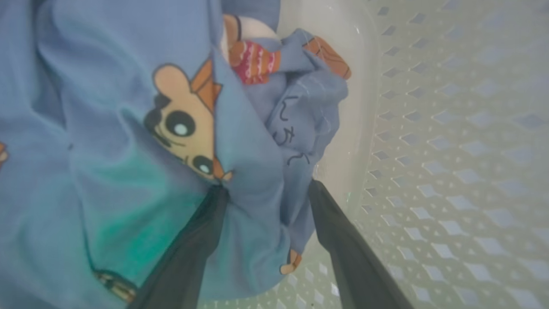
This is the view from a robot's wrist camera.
The depth of the spot at pixel (364, 191) is 13.2cm.
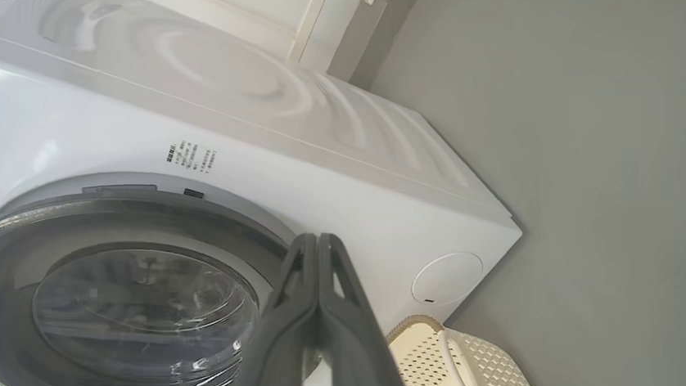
The depth of the spot at pixel (426, 328) is 57.3cm.
